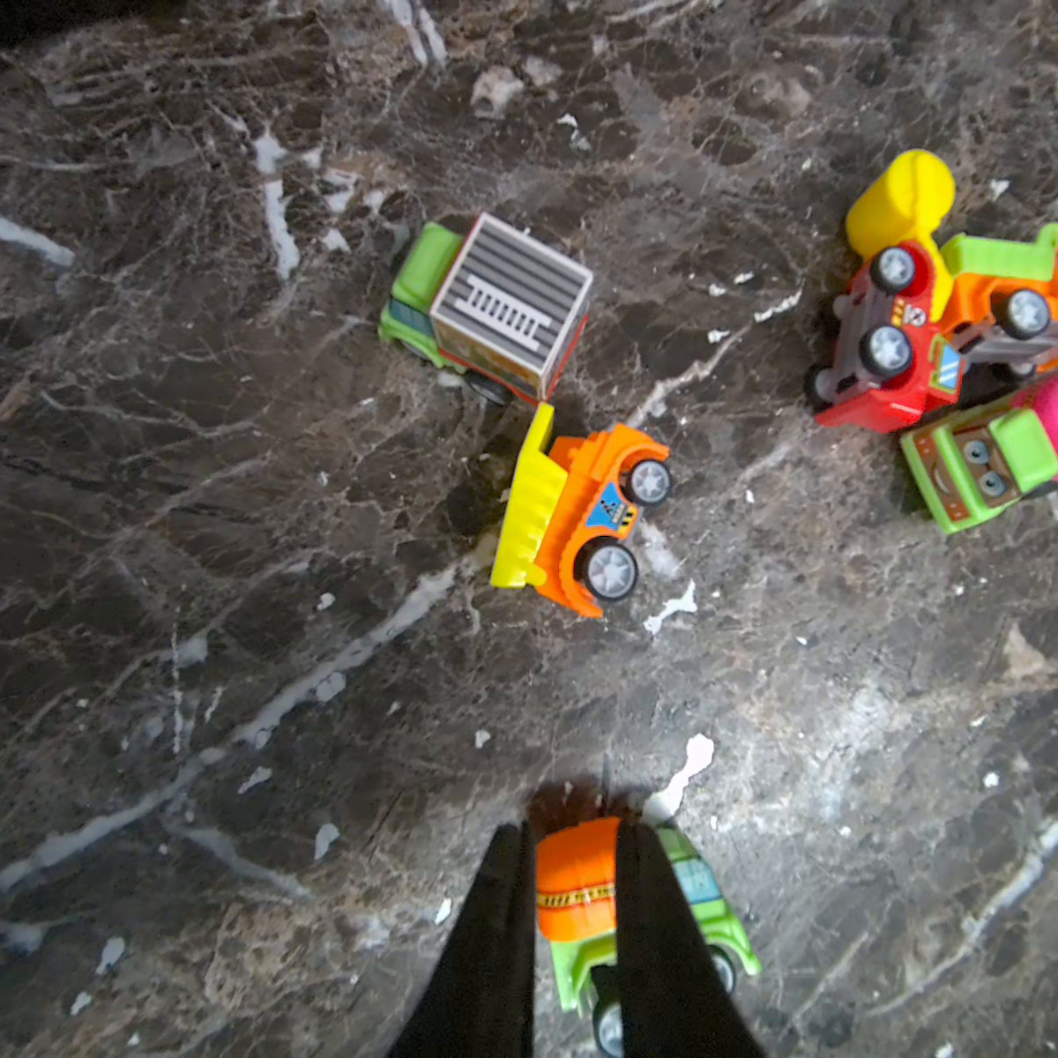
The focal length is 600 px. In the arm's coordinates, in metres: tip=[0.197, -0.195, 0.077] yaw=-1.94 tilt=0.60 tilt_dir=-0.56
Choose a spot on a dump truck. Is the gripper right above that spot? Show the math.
Dump truck: pixel (579, 512)
Spot straight below the gripper: (544, 742)
Error right in the picture ≈ 0.005 m
Error up in the picture ≈ 0.056 m
Picture right, in the arm's axes = (cos(yaw), sin(yaw)) = (cos(-1.94), sin(-1.94)) = (-0.361, -0.933)
Picture up, in the arm's axes = (-sin(yaw), cos(yaw)) = (0.933, -0.361)
Move = error right × picture right + error up × picture up = 0.005 × (-0.361, -0.933) + 0.056 × (0.933, -0.361) = (0.050, -0.025) m
Goal = tip + move = (0.197, -0.195) + (0.050, -0.025) = (0.247, -0.220) m
Length of the move = √(0.050² + (-0.025)²) = 0.056 m
Lined up (within 0.02 m)? 0.056 ≥ 0.02, so no
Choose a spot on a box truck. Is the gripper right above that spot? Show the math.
Box truck: pixel (487, 307)
Spot straight below the gripper: (544, 742)
Error right in the picture ≈ -0.016 m
Error up in the picture ≈ 0.097 m
Picture right, in the arm's axes = (cos(yaw), sin(yaw)) = (cos(-1.94), sin(-1.94)) = (-0.361, -0.933)
Picture up, in the arm's axes = (-sin(yaw), cos(yaw)) = (0.933, -0.361)
Move = error right × picture right + error up × picture up = -0.016 × (-0.361, -0.933) + 0.097 × (0.933, -0.361) = (0.096, -0.020) m
Goal = tip + move = (0.197, -0.195) + (0.096, -0.020) = (0.293, -0.215) m
Length of the move = √(0.096² + (-0.020)²) = 0.098 m
Lined up (within 0.02 m)? 0.098 ≥ 0.02, so no
